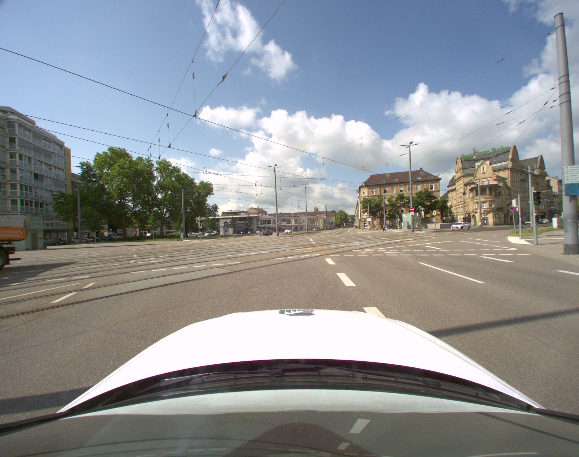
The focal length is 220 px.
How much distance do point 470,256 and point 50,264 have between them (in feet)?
70.5

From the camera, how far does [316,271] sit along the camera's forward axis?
714 cm

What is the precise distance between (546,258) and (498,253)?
5.51 ft

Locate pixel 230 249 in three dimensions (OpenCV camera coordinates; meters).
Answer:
(-4.89, 1.69, 16.85)

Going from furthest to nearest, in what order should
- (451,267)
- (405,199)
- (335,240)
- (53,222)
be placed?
(405,199) > (53,222) > (335,240) > (451,267)

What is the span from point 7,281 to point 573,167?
22235 mm

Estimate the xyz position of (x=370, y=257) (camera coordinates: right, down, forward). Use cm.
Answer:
(351, 136, 992)

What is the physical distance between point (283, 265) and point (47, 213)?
61.3 m

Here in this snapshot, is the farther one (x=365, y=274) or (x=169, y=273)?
(x=169, y=273)

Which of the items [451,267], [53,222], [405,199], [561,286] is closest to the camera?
[561,286]

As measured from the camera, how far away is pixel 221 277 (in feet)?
22.0

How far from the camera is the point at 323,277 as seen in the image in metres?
6.32

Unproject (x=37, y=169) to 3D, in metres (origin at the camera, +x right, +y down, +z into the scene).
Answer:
(-49.93, -11.03, 42.19)

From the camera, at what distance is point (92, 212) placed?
4200 cm

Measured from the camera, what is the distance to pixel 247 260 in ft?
32.8

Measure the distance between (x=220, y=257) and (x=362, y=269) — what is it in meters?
7.70

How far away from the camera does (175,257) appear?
41.8 feet

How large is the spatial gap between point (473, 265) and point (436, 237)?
14509mm

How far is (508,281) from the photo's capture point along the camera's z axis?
5.58m

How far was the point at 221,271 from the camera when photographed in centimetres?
749

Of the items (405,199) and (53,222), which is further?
(405,199)

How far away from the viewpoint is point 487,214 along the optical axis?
65740 mm

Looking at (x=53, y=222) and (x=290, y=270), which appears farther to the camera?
(x=53, y=222)
